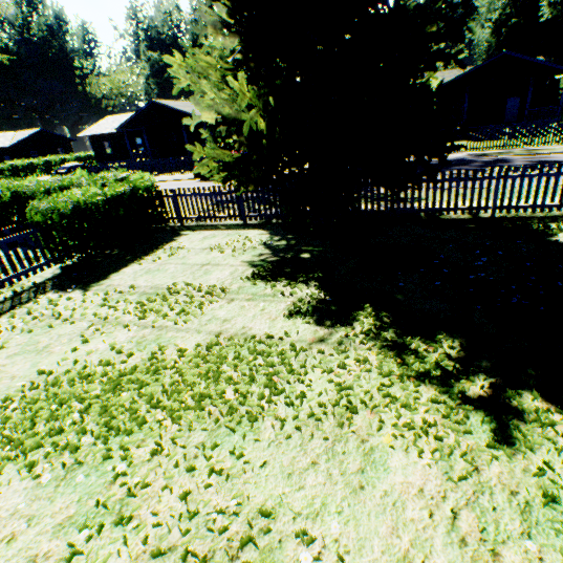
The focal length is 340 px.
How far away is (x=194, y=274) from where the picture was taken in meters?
7.82

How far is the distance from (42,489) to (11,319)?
184 inches

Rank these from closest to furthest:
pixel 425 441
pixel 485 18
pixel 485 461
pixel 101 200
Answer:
pixel 485 461 → pixel 425 441 → pixel 101 200 → pixel 485 18

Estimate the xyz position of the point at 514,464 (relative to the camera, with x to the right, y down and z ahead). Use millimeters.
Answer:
(2012, 1585, 2796)

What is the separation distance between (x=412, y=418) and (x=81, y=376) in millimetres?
4295

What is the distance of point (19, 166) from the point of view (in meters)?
48.2

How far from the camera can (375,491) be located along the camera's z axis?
2.77 meters

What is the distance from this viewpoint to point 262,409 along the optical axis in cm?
376

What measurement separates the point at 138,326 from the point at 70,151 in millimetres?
71433

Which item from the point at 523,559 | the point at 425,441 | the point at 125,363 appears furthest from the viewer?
the point at 125,363

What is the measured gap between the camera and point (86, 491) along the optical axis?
317cm

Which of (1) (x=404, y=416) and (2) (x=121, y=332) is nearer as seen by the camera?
(1) (x=404, y=416)

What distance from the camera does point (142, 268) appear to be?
858cm

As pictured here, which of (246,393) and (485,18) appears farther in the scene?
(485,18)

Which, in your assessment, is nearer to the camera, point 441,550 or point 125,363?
point 441,550

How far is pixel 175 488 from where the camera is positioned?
10.1ft

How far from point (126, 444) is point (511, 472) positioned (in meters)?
3.65

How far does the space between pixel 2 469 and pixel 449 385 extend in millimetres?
4746

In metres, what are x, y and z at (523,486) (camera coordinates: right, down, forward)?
(1.97, 1.67, 2.63)

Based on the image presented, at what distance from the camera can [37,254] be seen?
8.64 meters

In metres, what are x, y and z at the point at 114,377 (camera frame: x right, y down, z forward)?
(-2.21, 1.29, 4.58)

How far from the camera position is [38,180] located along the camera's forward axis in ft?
39.8

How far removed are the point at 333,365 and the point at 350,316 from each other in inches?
46.1
